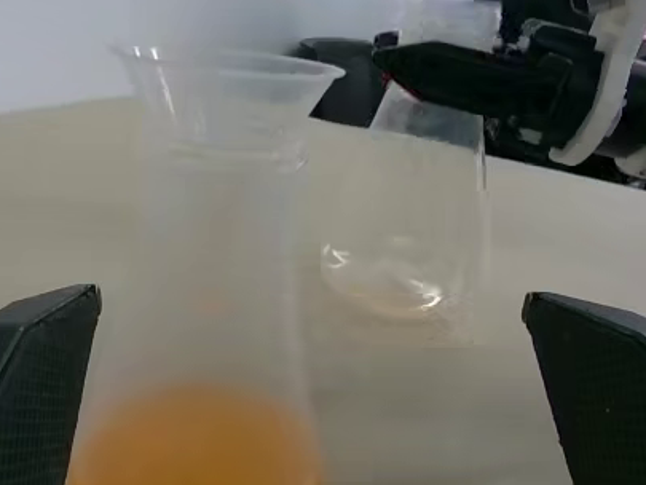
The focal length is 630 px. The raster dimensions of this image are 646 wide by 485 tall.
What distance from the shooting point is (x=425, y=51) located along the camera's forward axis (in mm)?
295

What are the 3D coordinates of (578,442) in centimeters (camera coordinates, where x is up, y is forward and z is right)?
(-2.7, 8.7, 3.4)

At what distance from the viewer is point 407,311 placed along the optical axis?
0.374m

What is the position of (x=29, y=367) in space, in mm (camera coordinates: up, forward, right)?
(-14, 68, -33)

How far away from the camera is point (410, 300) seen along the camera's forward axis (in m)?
0.384

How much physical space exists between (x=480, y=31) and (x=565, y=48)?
0.038m

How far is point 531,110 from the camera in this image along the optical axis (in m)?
0.296

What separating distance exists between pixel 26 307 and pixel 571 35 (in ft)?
0.931

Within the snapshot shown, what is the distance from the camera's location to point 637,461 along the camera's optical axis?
74 millimetres

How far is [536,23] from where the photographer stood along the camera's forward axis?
310 millimetres

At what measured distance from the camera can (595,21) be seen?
0.284 m

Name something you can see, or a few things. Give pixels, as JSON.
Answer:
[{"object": "bottle", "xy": [410, 206]}]

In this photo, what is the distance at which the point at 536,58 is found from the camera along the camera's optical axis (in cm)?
29.4
